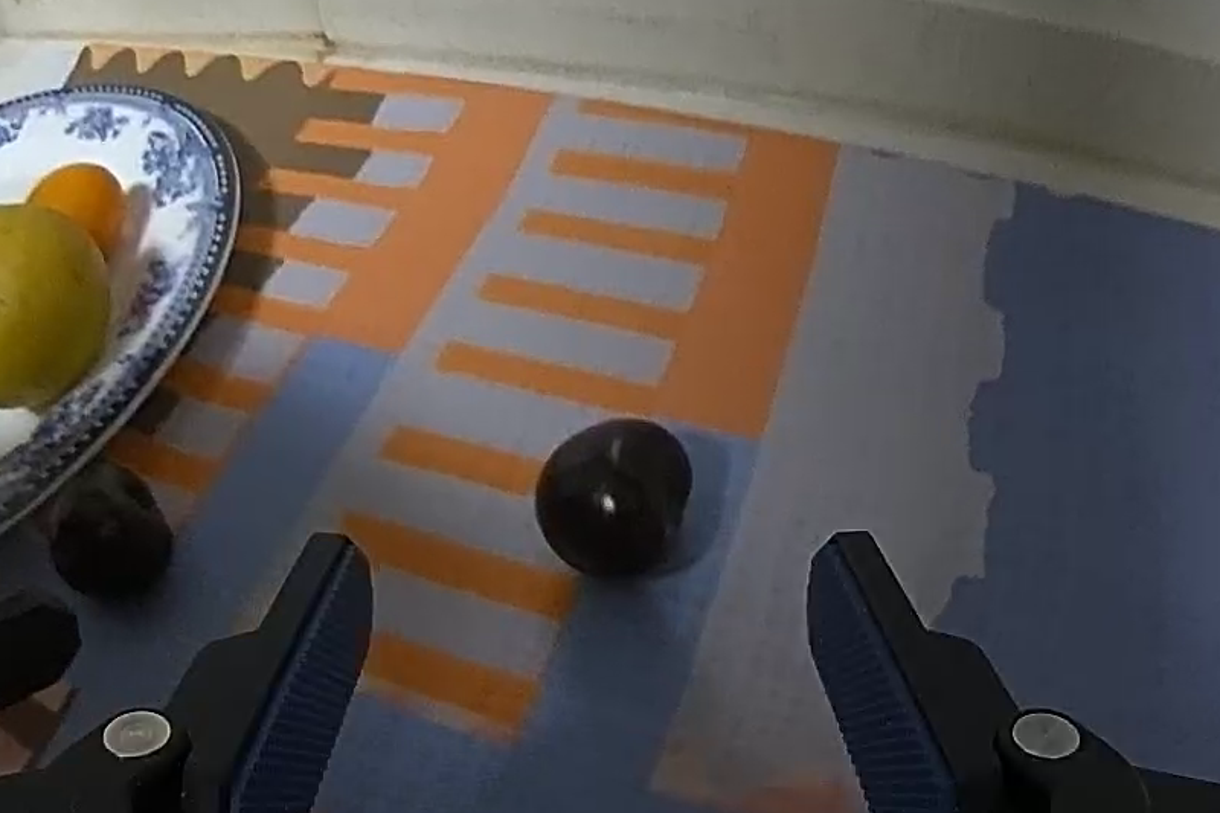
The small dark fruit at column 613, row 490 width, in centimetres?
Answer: 2.8
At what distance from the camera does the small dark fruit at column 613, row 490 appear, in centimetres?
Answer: 16.2
